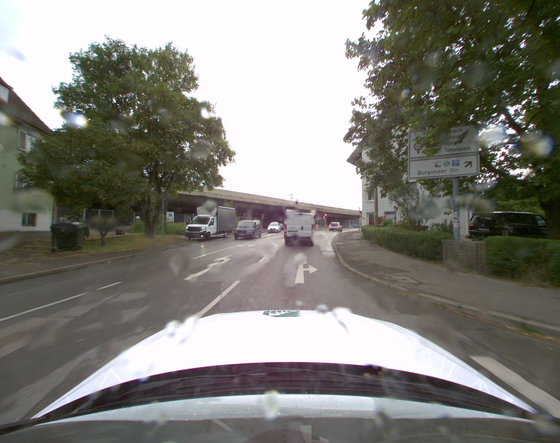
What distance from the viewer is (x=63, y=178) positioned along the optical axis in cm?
1061

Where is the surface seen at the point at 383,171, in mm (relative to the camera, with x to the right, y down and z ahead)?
(4990, -2410, 11082)

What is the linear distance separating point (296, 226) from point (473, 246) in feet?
31.9

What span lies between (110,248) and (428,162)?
15.7 metres

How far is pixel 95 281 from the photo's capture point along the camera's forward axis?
20.9 feet

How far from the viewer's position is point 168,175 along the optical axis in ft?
64.3

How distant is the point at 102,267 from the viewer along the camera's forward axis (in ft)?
27.9

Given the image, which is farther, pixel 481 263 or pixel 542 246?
pixel 481 263

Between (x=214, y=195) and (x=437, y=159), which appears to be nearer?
(x=437, y=159)

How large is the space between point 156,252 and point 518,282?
14.4 metres

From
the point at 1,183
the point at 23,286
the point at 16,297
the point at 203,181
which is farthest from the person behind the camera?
the point at 203,181

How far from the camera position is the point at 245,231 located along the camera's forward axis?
71.8 feet

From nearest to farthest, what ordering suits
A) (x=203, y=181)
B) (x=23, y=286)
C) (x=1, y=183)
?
(x=23, y=286) → (x=1, y=183) → (x=203, y=181)

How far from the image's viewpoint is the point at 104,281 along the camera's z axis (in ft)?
20.8

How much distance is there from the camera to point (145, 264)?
356 inches

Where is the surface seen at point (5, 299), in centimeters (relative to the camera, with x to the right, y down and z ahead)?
(-594, 167, 483)

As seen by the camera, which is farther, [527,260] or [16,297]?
[527,260]

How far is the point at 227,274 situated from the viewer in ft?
23.3

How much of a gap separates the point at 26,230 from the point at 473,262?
82.6ft

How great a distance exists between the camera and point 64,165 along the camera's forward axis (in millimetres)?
11179

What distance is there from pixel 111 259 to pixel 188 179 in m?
11.6

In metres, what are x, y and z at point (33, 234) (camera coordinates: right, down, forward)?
(-16.26, 0.86, 14.77)

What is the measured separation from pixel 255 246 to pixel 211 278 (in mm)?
8481
